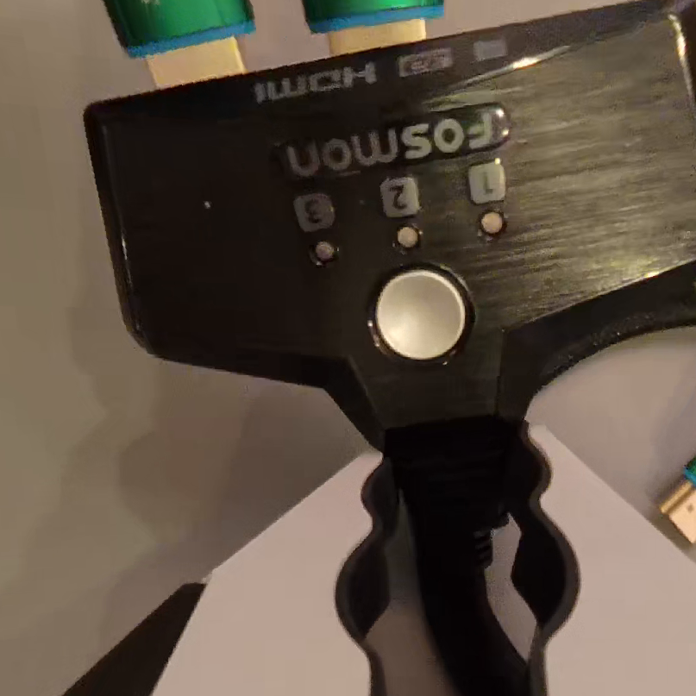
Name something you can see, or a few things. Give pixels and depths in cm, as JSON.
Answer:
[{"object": "black HDMI switch", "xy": [403, 216], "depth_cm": 11.5}]

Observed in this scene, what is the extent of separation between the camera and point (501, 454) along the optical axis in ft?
0.41

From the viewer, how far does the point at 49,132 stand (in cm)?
21.7

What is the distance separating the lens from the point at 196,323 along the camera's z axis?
0.12 meters

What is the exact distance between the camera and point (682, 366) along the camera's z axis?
6.75 inches

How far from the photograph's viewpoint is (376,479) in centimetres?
11.5

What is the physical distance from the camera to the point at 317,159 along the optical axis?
116 mm

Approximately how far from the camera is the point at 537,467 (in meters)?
0.12

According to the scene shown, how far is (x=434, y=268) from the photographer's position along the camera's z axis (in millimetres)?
115
